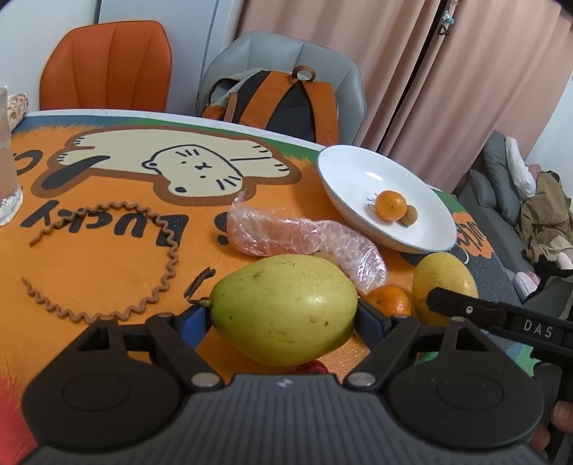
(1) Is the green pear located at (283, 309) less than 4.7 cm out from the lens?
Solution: No.
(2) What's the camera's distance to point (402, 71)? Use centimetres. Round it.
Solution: About 115 cm.
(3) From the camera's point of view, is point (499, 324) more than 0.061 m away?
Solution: Yes.
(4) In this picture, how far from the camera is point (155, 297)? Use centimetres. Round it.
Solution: About 17 cm.
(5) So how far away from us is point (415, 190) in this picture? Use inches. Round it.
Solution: About 14 in.
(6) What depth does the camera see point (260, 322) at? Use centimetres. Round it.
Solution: About 11 cm.
